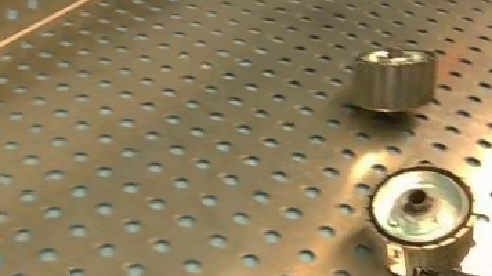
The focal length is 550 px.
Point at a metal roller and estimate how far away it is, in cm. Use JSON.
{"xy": [394, 79], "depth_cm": 25.4}
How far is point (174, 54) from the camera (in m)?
0.288
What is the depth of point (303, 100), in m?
0.267
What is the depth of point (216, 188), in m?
0.230
